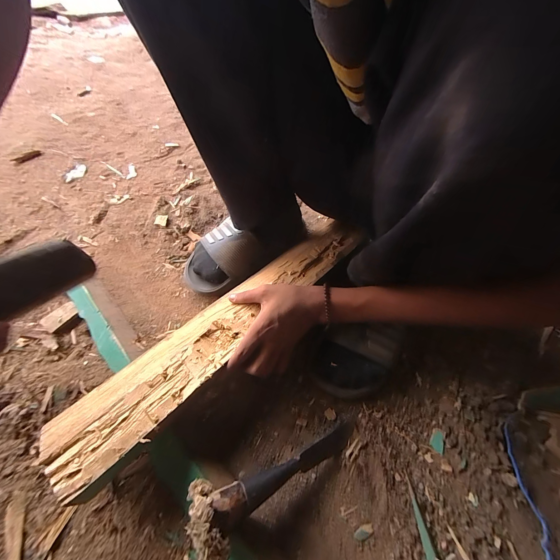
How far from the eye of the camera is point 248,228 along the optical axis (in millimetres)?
400

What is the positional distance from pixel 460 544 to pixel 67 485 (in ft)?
1.270

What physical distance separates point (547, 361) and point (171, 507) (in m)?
0.546

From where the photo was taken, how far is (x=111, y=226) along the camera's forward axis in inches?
20.65

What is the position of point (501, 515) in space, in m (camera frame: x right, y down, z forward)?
(0.236, 0.252, 0.268)

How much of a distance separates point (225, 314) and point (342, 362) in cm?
17.3

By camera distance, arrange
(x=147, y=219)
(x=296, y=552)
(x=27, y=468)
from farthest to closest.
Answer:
(x=147, y=219)
(x=27, y=468)
(x=296, y=552)

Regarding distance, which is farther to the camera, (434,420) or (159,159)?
(159,159)

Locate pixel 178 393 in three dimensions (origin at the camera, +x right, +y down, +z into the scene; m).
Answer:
(-0.112, 0.126, 0.280)

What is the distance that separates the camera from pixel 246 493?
0.815ft

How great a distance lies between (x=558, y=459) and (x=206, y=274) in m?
0.547

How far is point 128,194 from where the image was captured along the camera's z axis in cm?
58.7

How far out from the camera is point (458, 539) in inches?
10.37

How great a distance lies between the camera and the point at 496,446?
0.304 meters

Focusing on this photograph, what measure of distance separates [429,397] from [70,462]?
422mm

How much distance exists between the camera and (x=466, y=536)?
10.43 inches

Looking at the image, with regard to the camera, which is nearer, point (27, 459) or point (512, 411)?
point (27, 459)

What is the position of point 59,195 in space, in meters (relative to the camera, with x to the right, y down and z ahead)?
(-0.494, -0.189, 0.571)

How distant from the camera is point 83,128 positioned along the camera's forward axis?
0.743 meters

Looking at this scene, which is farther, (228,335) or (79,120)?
(79,120)

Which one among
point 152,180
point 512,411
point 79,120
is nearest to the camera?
point 512,411

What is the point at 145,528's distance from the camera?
269 mm

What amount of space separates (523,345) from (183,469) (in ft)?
1.676
